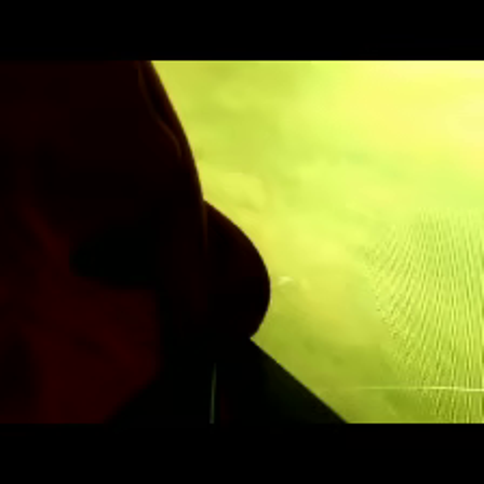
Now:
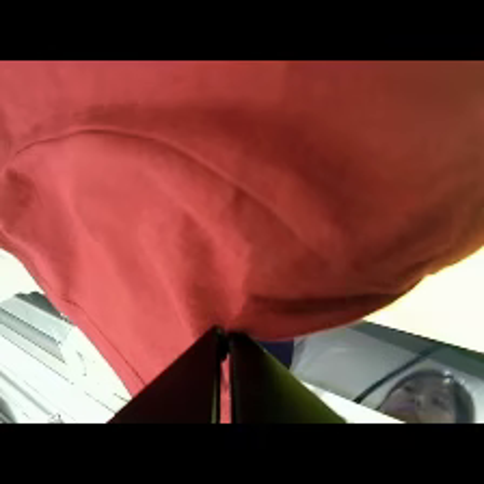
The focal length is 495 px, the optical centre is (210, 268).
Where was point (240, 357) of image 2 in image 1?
on the gripper
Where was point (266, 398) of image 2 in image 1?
on the gripper
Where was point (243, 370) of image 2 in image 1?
on the gripper
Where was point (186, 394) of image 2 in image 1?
on the gripper
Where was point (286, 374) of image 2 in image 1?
on the gripper
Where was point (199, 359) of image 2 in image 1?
on the gripper
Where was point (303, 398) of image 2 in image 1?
on the gripper
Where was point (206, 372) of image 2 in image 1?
on the gripper
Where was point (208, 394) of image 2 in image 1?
on the gripper
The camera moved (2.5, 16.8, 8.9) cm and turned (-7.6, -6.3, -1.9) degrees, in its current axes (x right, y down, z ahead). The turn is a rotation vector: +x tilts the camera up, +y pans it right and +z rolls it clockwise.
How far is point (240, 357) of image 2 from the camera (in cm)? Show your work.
Match in image 1: it moves with the camera, so can't triangulate
Estimated depth ≈ 13.4 cm
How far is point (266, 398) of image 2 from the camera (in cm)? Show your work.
Match in image 1: it moves with the camera, so can't triangulate
Estimated depth ≈ 10.9 cm
